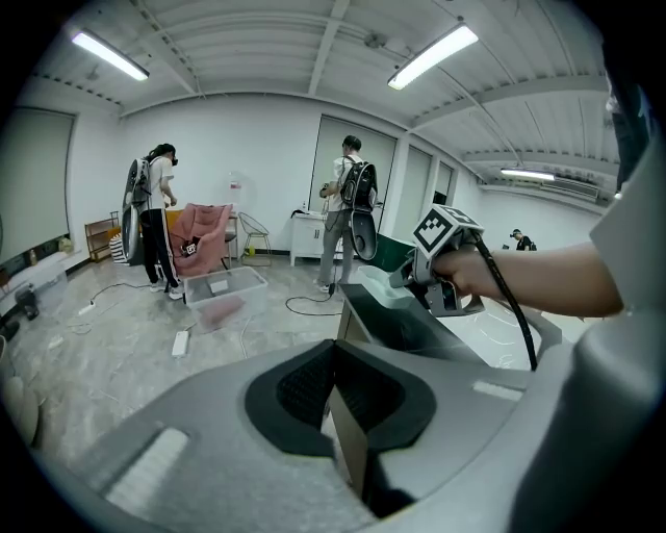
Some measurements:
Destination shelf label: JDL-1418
### How far does the point at <316, 235> lie from the point of view of this shot (metres)? Leave out the unit.
2.27

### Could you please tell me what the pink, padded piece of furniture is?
An armchair

### farther from camera: the container at <380, 278> or the point at <247, 242>?
point at <247, 242>

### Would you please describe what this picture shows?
A wide-angle view from a gripper shows a white-walled room where people wearing backpacks are standing, with a pink armchair, a clear plastic bin on the floor, and a hand holding a device topped by a black-and-white patterned cube.

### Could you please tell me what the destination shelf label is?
JDL-1418

### What distance is there between the container at <380, 278> and the point at <247, 242> (metres)? Leave out the unit.
2.51

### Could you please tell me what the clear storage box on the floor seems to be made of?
It seems to be made of clear plastic.

### Tell me if the point at <325, 262> is farther away than the point at <314, 276>.
no

